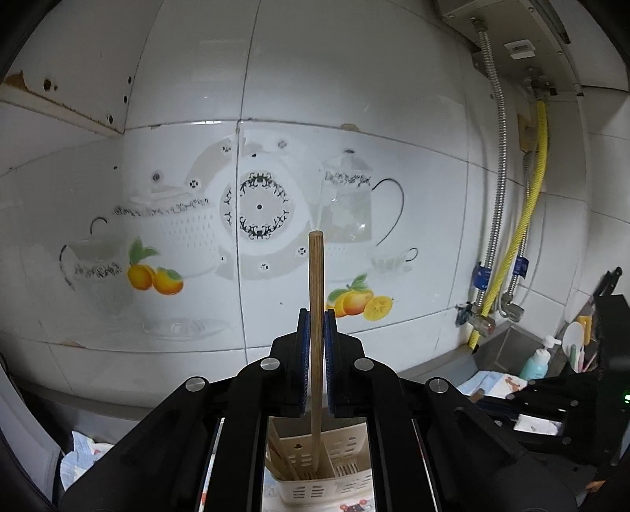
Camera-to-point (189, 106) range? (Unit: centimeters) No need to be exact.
18 centimeters.
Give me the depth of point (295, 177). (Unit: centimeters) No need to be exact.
24 centimeters.
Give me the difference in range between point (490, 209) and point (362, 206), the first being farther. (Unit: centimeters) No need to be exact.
9 centimeters.
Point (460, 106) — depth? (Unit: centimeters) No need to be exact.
28 centimeters.
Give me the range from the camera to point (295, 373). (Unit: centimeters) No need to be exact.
8 centimeters.
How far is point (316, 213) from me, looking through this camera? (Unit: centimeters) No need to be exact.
25 centimeters.
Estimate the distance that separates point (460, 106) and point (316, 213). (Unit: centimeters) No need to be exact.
30 centimeters.
